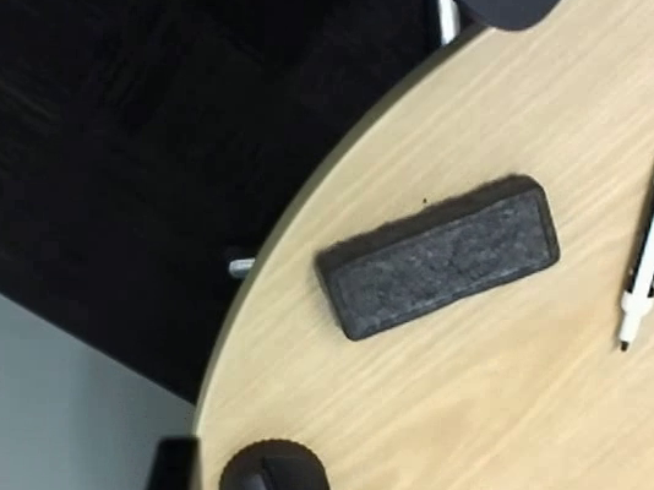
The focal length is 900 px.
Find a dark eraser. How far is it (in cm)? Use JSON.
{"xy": [479, 241], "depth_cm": 47.7}
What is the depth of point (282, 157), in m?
1.258
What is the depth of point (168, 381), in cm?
127.5
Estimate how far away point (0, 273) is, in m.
1.231
